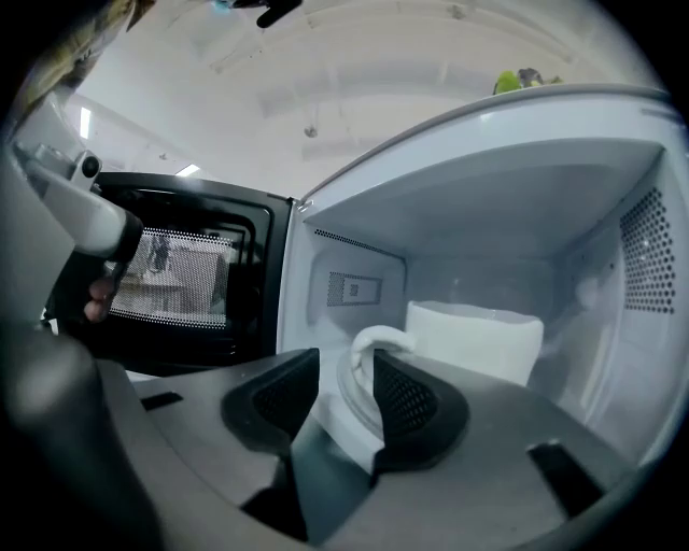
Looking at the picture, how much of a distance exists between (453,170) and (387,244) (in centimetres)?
20.6

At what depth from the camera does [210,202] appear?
14.7 cm

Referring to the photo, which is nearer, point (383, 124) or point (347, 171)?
point (347, 171)

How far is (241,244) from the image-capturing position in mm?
174

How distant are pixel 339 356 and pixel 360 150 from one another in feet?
12.690

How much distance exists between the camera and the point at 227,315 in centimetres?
17.0

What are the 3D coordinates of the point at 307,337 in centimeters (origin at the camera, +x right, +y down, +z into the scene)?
(-5.2, 8.9, 20.7)

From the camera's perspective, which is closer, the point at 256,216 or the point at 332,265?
the point at 256,216

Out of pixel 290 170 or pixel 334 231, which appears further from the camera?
pixel 290 170

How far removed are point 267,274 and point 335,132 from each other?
3.526 meters

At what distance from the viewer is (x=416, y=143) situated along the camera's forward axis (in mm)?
82

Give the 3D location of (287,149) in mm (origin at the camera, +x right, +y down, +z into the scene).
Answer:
(-1234, -2605, 2855)

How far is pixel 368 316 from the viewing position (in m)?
0.286

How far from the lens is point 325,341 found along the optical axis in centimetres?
22.4

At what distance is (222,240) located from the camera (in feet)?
0.543

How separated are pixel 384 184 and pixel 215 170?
3.186 metres

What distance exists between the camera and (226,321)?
0.555 ft

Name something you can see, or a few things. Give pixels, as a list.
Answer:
- white cup [475, 339]
